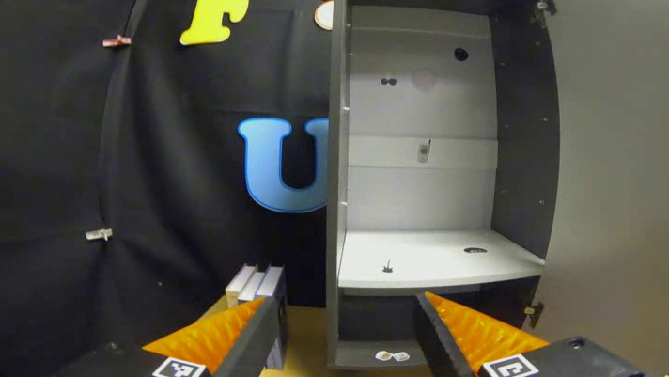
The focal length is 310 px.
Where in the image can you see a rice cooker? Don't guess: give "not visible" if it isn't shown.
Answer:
not visible
